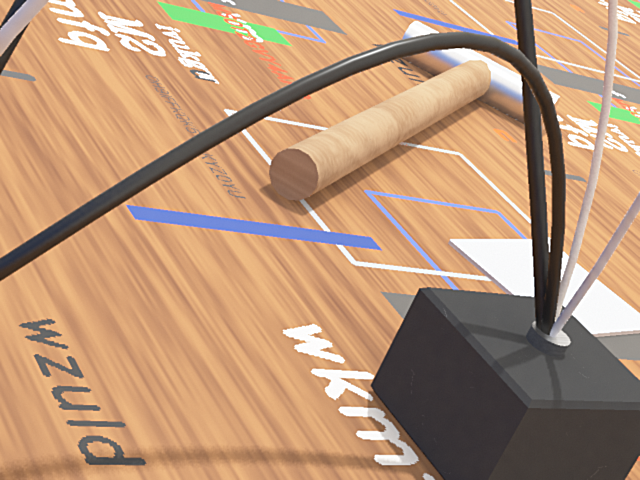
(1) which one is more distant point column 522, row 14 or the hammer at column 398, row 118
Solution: The hammer at column 398, row 118
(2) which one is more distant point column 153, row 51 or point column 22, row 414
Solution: Point column 153, row 51
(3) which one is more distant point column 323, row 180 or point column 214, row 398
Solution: Point column 323, row 180
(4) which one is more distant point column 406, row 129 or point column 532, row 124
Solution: Point column 406, row 129
